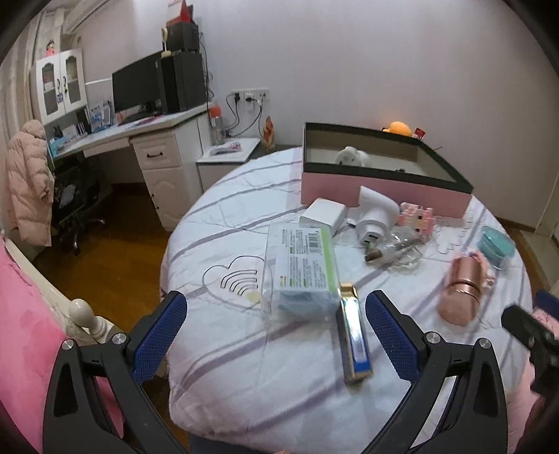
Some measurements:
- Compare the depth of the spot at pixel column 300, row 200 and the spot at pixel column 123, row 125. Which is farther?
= spot at pixel column 123, row 125
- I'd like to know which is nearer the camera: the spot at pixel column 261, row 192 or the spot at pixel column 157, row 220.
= spot at pixel column 261, row 192
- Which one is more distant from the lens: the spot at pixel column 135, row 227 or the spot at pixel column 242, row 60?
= spot at pixel column 135, row 227
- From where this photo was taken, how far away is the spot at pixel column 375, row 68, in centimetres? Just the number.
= 94
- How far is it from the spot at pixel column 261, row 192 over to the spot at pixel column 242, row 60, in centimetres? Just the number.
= 127
